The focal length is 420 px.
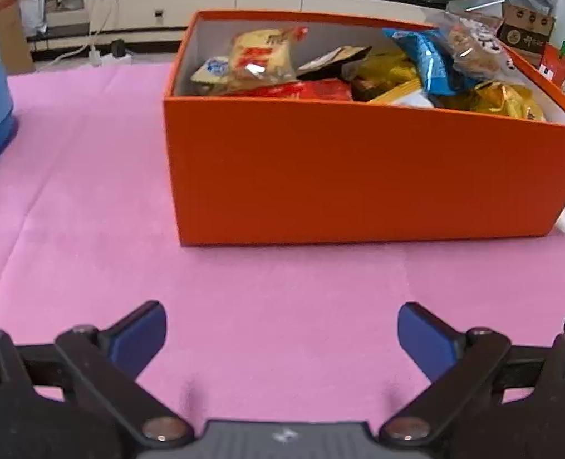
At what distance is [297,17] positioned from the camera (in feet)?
1.026

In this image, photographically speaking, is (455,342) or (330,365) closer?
(455,342)

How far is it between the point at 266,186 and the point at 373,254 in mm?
87

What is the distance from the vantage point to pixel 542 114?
275mm

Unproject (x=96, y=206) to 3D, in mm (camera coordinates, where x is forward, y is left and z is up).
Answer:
(277, 134, 15)

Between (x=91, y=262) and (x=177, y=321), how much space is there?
2.87 inches

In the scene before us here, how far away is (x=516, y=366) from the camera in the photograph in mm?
85

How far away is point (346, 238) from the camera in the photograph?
263 mm

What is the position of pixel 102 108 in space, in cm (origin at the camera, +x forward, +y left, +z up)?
(37.4, 18.0, 11.8)

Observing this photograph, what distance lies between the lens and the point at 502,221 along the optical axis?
26.7cm

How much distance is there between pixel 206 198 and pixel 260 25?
0.573 feet

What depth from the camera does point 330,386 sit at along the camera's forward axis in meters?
0.199

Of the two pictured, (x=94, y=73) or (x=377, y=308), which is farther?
(x=94, y=73)

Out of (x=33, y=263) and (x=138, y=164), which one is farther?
(x=138, y=164)

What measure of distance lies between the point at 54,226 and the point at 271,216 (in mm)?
154

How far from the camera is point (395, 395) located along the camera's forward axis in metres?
0.196

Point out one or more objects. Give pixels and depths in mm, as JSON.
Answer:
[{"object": "soft pink tablecloth", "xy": [53, 259], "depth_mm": 240}, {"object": "matte orange cardboard box", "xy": [365, 175], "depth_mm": 227}]

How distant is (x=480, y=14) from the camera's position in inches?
53.16
